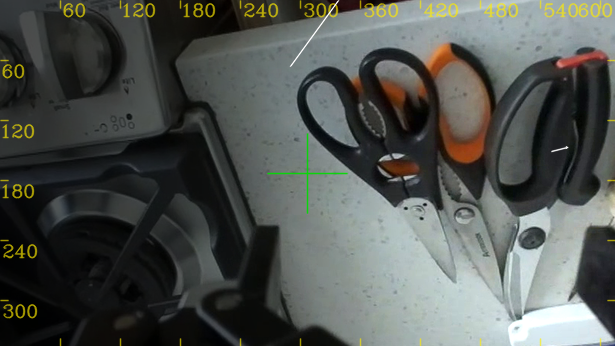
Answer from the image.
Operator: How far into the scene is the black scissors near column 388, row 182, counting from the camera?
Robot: ~369 millimeters.
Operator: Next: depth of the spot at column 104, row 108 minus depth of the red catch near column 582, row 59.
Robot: ~66 millimeters.
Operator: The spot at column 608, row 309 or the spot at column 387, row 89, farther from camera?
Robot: The spot at column 387, row 89.
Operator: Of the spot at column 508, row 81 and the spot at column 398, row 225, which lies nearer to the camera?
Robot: The spot at column 508, row 81.
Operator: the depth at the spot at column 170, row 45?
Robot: ~370 millimeters.
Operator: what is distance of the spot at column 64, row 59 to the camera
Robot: ~347 millimeters.
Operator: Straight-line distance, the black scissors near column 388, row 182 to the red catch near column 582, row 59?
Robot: ~136 millimeters.
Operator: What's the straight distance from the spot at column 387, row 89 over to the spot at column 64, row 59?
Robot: ~199 millimeters.
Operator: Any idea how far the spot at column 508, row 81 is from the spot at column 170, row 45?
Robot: ~216 millimeters.
